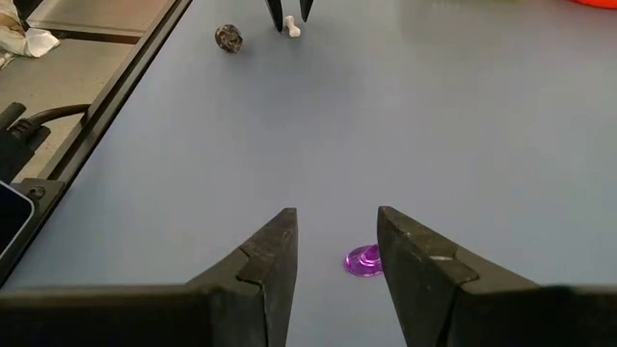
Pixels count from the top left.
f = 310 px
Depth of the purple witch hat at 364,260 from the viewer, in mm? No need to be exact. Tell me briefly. 148 millimetres, roughly.
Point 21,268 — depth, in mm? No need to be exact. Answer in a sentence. That's 150 millimetres.
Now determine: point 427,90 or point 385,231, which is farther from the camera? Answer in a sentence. Point 427,90 is the farther one.
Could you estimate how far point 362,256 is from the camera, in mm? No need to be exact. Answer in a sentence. The depth is 149 millimetres.
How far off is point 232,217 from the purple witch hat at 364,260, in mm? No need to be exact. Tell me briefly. Around 71 millimetres.
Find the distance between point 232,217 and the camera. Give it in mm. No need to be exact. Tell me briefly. 165 millimetres, roughly.
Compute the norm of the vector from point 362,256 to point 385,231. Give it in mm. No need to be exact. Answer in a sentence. They're about 56 millimetres apart.
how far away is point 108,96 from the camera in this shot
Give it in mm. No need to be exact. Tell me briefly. Depth: 221 millimetres.
